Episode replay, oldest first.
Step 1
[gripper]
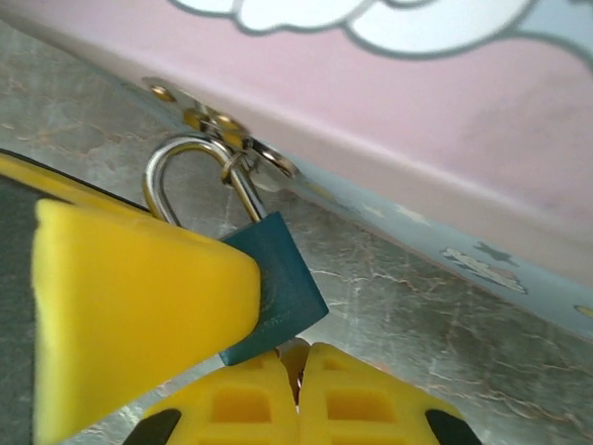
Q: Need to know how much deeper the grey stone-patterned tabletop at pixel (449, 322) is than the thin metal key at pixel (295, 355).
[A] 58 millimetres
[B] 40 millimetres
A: B
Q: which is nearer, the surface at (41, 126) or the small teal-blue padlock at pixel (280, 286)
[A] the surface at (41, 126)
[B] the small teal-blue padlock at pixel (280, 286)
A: B
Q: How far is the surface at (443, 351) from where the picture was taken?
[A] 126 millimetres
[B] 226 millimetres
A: A
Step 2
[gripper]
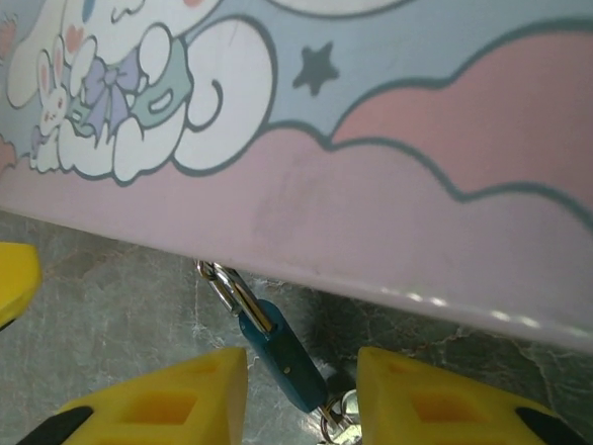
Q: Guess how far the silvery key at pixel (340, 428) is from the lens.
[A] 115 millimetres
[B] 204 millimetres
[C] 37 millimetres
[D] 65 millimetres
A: A
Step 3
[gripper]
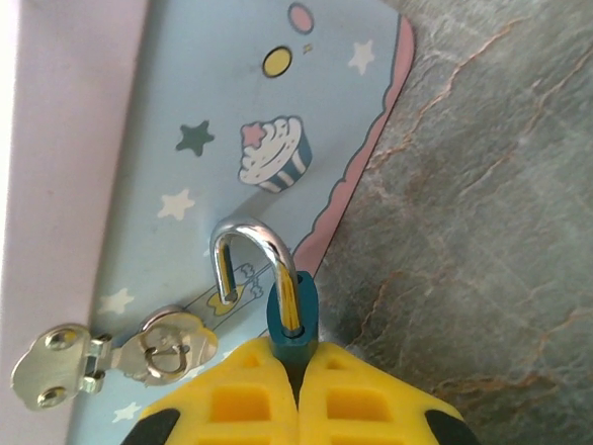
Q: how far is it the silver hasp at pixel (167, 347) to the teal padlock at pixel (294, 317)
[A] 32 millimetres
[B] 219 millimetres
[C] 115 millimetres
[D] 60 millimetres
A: A
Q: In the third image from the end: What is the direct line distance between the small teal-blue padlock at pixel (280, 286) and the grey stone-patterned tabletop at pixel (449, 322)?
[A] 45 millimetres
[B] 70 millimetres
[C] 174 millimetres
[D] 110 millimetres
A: B
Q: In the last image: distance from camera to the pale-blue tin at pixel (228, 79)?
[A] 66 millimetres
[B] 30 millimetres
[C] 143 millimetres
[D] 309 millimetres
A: A
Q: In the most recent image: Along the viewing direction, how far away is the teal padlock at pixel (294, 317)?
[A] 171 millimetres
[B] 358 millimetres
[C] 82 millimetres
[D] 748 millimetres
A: C
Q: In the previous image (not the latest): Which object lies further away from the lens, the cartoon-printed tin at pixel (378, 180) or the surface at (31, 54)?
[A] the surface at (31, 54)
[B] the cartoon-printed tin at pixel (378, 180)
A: A
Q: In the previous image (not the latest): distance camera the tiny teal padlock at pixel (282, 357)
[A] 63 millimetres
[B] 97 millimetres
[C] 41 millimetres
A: B
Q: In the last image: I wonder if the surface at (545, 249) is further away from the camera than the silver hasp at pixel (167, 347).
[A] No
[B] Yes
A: A
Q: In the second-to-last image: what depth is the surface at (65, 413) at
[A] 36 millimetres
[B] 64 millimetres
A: B
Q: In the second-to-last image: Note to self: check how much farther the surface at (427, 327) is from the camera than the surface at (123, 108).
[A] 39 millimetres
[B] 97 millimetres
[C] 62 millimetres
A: A
